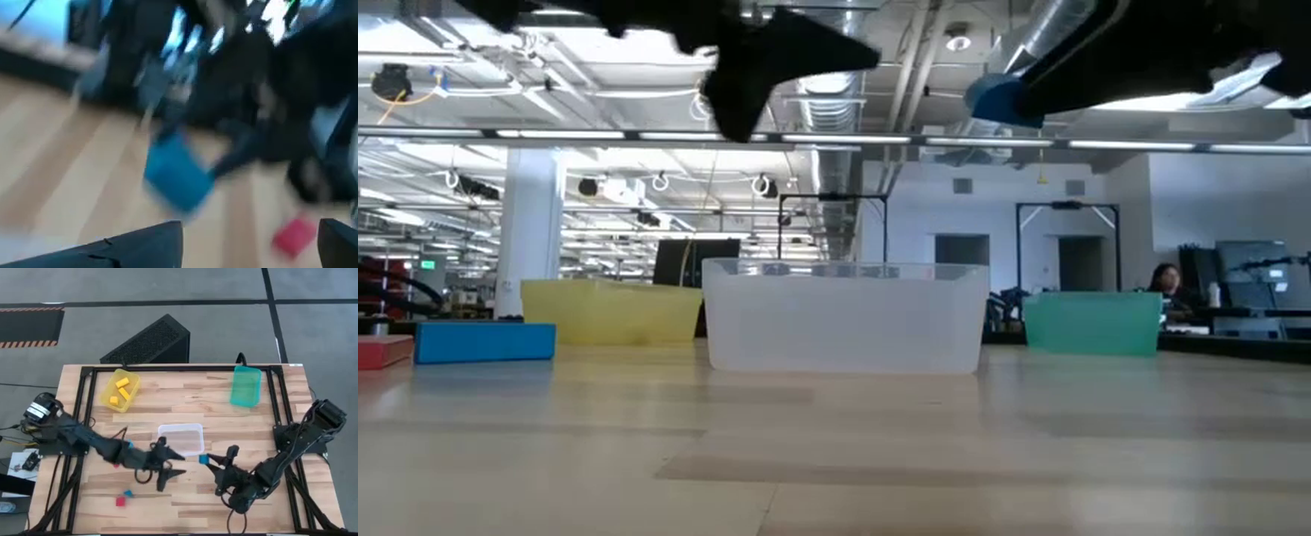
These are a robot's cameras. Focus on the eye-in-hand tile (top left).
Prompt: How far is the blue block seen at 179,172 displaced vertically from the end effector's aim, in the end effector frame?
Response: Up by 2 mm.

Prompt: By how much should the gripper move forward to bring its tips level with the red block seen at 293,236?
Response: ~244 mm.

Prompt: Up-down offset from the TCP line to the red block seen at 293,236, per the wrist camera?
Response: Down by 141 mm.

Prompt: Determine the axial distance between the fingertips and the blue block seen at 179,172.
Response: ~53 mm.

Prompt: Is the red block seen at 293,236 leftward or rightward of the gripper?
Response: Right.

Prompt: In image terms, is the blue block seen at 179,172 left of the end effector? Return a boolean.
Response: True

